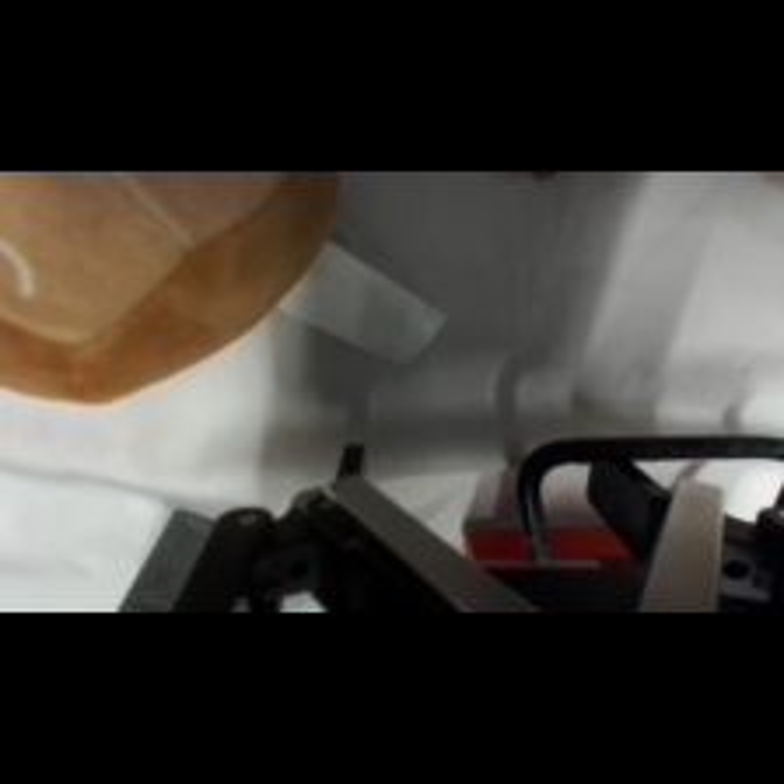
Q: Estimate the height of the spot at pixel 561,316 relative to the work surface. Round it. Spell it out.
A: zero centimetres
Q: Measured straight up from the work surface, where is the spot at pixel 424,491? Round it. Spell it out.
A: zero centimetres
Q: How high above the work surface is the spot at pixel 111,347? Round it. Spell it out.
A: seven centimetres
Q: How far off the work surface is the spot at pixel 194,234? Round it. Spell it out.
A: seven centimetres
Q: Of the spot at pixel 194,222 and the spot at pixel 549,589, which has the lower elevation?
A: the spot at pixel 194,222
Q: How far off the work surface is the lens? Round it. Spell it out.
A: fifteen centimetres
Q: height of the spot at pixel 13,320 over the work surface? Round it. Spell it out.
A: eight centimetres
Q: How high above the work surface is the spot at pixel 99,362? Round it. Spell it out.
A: seven centimetres
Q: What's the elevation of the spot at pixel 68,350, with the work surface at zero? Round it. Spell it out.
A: seven centimetres
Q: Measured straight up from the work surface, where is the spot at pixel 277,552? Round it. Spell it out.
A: eight centimetres
